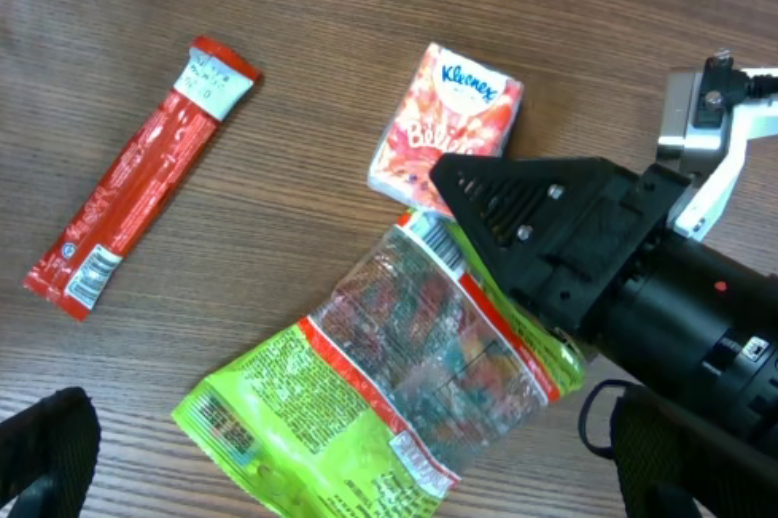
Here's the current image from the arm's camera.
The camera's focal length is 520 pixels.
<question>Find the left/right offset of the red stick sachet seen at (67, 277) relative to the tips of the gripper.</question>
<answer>Left by 14 cm.</answer>
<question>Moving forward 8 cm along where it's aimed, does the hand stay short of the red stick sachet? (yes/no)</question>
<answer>Yes.</answer>
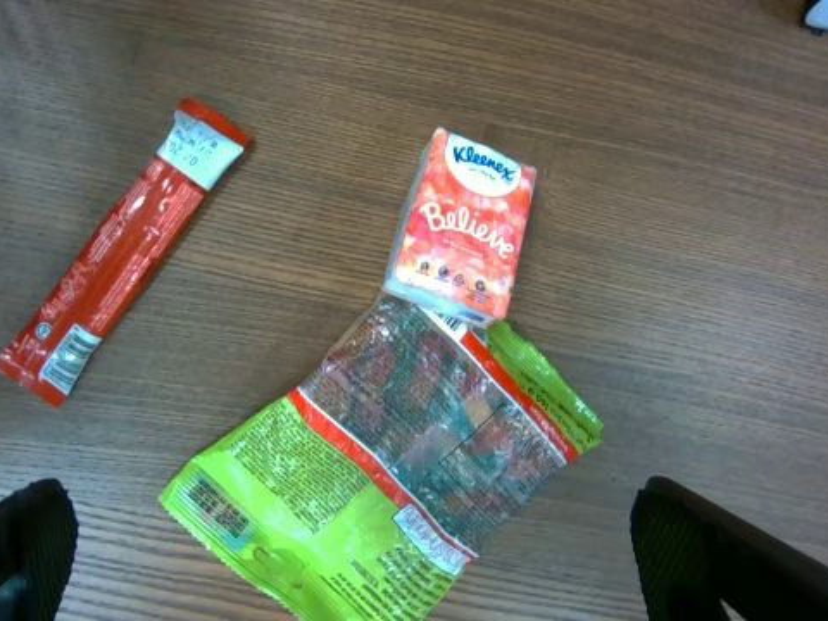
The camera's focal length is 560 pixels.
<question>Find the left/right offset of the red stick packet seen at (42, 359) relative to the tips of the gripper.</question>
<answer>Left by 14 cm.</answer>
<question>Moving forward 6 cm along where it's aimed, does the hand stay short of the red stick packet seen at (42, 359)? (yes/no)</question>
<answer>Yes.</answer>
